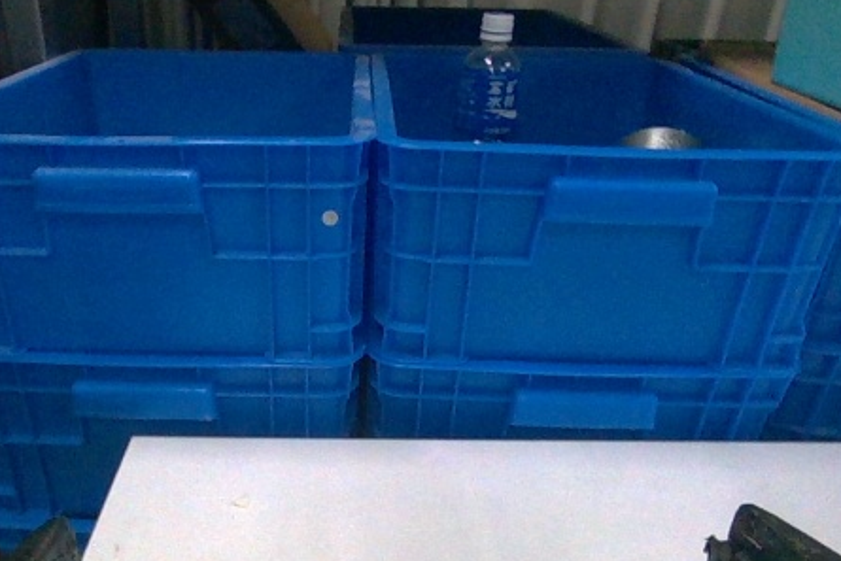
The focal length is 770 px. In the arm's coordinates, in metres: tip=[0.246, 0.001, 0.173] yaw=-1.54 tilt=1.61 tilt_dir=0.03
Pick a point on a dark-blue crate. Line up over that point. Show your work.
Dark-blue crate: pixel (114, 201)
Going straight down, the gripper lands: below the image
Gap right in the image: about -0.141 m
Gap up in the image: about 0.387 m
Image right, in the arm's axes = (cos(yaw), sin(yaw)) = (cos(-1.54), sin(-1.54)) = (0.031, -1.000)
Image up, in the arm's axes = (-sin(yaw), cos(yaw)) = (1.000, 0.031)
Move = gap right * image right + gap up * image up = -0.141 * (0.031, -1.000) + 0.387 * (1.000, 0.031) = (0.383, 0.153) m
New position = tip + move = (0.246, 0.001) + (0.383, 0.153) = (0.629, 0.154) m
Length of the move = sqrt(0.383^2 + 0.153^2) = 0.412 m
Lined up to begin with (within 0.02 m)? 0.412 >= 0.02, so no
